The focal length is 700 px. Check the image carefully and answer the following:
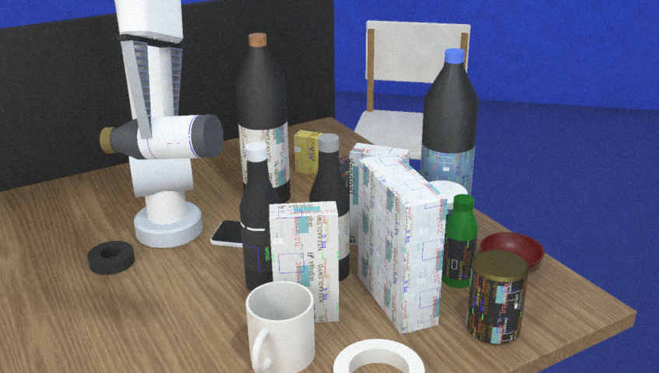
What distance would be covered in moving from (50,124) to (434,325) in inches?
33.39

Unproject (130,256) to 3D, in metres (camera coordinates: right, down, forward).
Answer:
(-0.319, 0.111, 1.121)

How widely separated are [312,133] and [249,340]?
0.58 metres

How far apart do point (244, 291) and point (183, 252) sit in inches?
6.24

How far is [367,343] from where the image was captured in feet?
3.00

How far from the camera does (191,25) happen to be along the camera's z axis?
56.06 inches

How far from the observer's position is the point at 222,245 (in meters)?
1.18

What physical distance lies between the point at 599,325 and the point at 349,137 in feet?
2.45

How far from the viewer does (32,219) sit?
49.85 inches

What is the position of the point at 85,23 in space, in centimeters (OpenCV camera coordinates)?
(-46.1, -30.7, 131.9)

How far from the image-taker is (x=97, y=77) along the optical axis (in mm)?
1371

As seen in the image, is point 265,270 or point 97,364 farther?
point 265,270

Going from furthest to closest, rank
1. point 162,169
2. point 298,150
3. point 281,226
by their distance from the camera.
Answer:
1. point 298,150
2. point 162,169
3. point 281,226

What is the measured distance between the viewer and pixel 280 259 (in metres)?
0.94

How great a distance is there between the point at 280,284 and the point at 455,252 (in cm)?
27.3

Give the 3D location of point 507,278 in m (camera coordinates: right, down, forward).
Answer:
(0.227, 0.118, 0.895)

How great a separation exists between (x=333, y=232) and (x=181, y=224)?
0.35m

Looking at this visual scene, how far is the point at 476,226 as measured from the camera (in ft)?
3.37

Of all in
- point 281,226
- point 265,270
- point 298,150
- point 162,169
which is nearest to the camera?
point 281,226

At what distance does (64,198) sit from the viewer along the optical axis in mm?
1336

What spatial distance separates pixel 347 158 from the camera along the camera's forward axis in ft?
4.36

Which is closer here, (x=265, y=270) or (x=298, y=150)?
(x=265, y=270)

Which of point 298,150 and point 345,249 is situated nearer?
point 345,249
